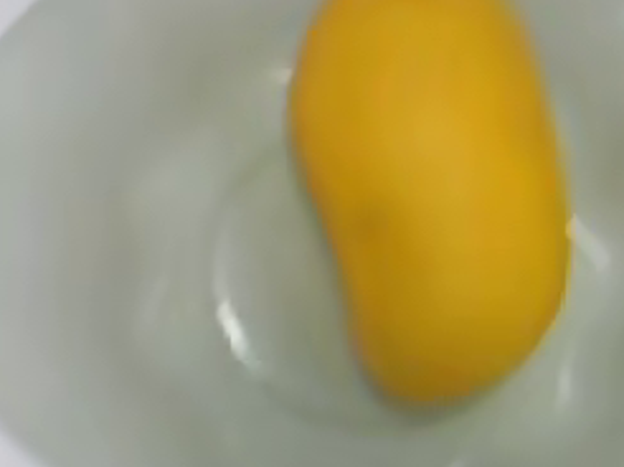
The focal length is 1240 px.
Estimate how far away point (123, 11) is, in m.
0.307
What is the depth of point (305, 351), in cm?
33.9
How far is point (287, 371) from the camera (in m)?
0.339
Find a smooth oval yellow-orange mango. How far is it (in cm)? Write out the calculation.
Pixel: (424, 133)
Edges: (317, 209), (554, 136)
Span in the image = sqrt((554 - 317)**2 + (209 - 136)**2) = 248 px
Actual span ~ 6.0 cm
Distance from the camera = focal length * actual span / span in the image = 1240 * 6.0 / 248 = 30.0 cm
